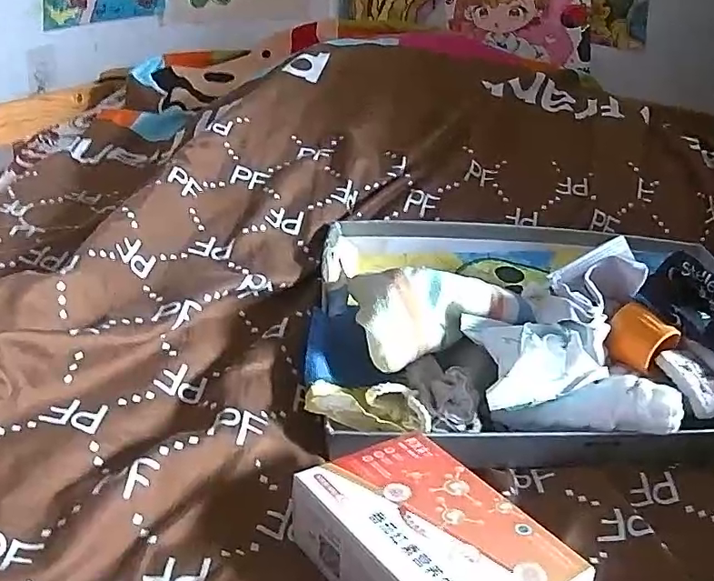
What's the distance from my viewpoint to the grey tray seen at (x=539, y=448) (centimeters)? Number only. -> 39.3
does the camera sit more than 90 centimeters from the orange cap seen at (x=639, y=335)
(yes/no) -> no
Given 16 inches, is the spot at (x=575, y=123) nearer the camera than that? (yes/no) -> no
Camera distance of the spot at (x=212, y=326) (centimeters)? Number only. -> 47.2
